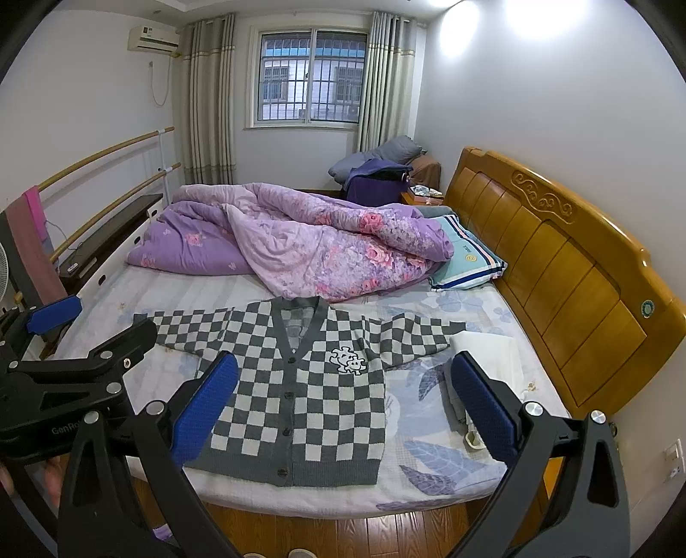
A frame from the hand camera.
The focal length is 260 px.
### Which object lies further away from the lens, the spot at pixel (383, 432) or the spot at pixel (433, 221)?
The spot at pixel (433, 221).

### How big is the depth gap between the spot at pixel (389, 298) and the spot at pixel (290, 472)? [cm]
62.0 centimetres.

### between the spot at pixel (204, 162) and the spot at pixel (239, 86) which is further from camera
The spot at pixel (204, 162).

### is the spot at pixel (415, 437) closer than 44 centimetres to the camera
No.

